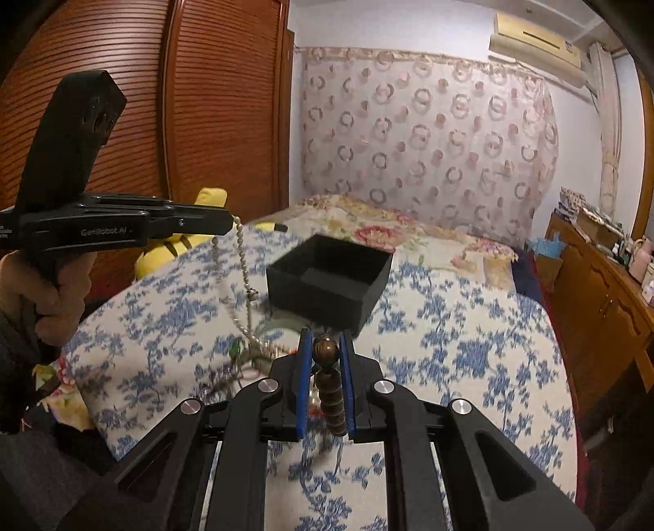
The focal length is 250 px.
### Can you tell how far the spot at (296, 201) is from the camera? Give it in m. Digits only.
2.509

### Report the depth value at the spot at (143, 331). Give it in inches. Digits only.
10.6

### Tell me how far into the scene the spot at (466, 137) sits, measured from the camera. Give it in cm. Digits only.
155.2

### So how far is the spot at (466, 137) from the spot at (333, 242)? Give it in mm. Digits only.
1920

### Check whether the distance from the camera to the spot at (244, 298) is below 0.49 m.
Yes.

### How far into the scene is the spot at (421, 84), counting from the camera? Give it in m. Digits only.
1.489

